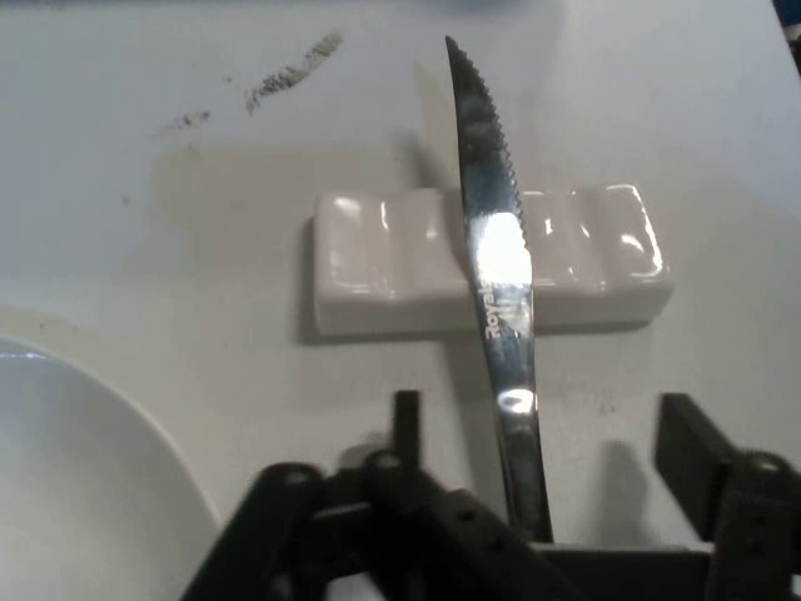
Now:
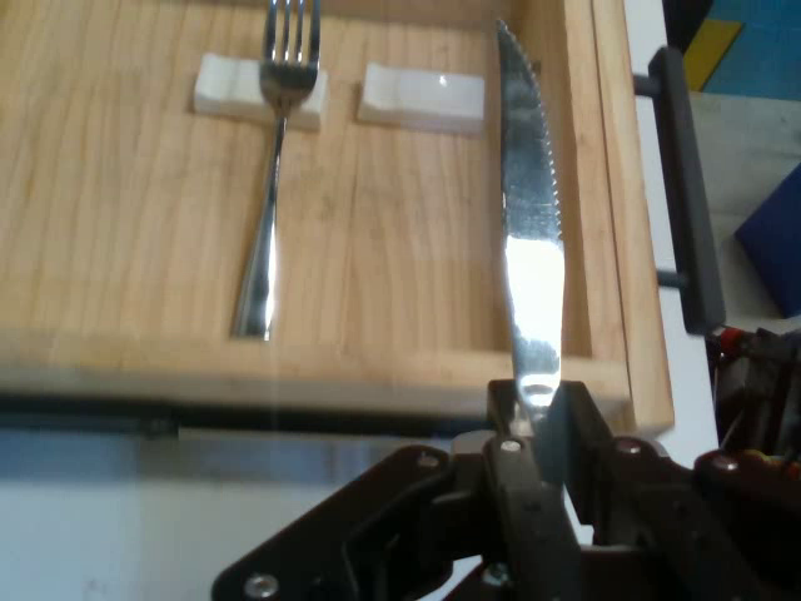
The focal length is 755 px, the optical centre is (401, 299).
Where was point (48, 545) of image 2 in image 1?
out of view
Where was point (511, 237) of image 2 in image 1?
moved
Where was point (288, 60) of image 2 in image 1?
out of view
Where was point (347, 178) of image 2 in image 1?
out of view
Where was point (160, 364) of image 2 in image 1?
out of view
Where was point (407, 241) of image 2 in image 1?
out of view
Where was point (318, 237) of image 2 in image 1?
out of view
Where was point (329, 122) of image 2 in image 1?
out of view
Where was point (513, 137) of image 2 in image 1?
moved
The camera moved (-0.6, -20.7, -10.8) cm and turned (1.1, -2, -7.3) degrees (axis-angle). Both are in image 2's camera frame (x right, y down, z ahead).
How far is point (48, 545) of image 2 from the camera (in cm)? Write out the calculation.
In image 1: out of view, so can't triangulate
Depth by eye ≈ 36.5 cm
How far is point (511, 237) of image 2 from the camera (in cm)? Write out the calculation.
In image 1: it moved, so can't triangulate
Depth by eye ≈ 18.5 cm
